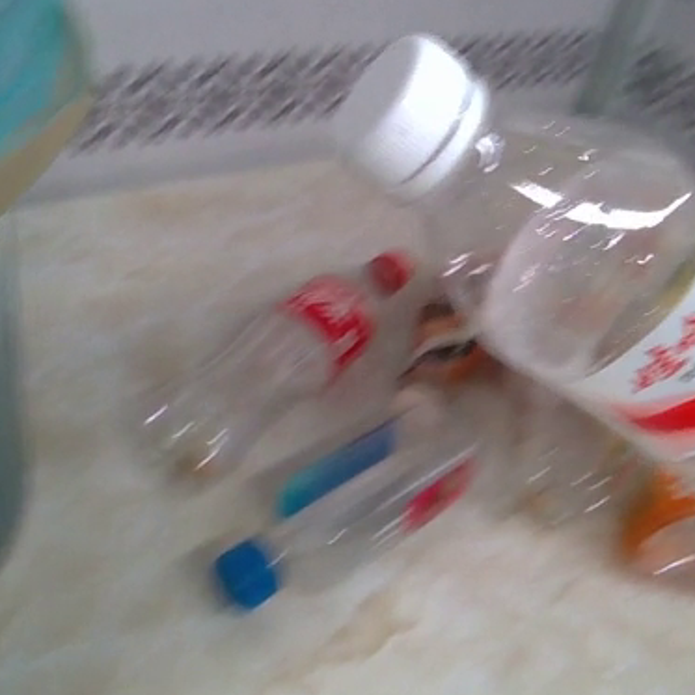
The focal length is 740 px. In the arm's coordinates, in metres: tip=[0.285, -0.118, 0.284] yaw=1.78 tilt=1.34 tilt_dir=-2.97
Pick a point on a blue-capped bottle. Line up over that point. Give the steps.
Blue-capped bottle: pixel (345, 500)
Spot straight below the gripper: below the picture
Gap right in the picture ≈ 0.046 m
Gap up in the picture ≈ 0.217 m
Picture right, in the arm's axes = (cos(yaw), sin(yaw)) = (cos(1.78), sin(1.78)) = (-0.208, 0.978)
Picture up, in the arm's axes = (-sin(yaw), cos(yaw)) = (-0.978, -0.208)
Move = gap right × picture right + gap up × picture up = 0.046 × (-0.208, 0.978) + 0.217 × (-0.978, -0.208) = (-0.222, 0.000) m
Goal = tip + move = (0.285, -0.118) + (-0.222, 0.000) = (0.063, -0.118) m
Distance to move = √((-0.222)² + 0.000²) = 0.222 m
Lined up before the move (within 0.02 m)? 0.222 ≥ 0.02, so no
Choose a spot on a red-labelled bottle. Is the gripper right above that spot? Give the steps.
Red-labelled bottle: pixel (289, 341)
Spot straight below the gripper: below the picture
Gap right in the picture ≈ 0.002 m
Gap up in the picture ≈ 0.287 m
Picture right, in the arm's axes = (cos(yaw), sin(yaw)) = (cos(1.78), sin(1.78)) = (-0.208, 0.978)
Picture up, in the arm's axes = (-sin(yaw), cos(yaw)) = (-0.978, -0.208)
Move = gap right × picture right + gap up × picture up = 0.002 × (-0.208, 0.978) + 0.287 × (-0.978, -0.208) = (-0.281, -0.058) m
Goal = tip + move = (0.285, -0.118) + (-0.281, -0.058) = (0.004, -0.176) m
Distance to move = √((-0.281)² + (-0.058)²) = 0.287 m
Lined up (within 0.02 m)? 0.287 ≥ 0.02, so no
